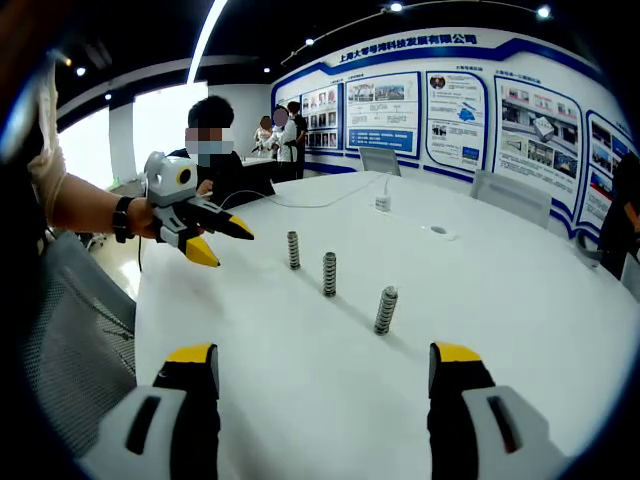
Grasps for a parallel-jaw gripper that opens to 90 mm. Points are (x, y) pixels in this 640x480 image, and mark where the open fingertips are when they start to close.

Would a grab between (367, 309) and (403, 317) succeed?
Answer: Yes

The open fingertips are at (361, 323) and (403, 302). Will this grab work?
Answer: Yes

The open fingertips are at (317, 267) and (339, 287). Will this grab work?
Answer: Yes

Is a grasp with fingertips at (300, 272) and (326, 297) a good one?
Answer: No

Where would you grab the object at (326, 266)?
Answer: [[307, 277], [351, 275]]

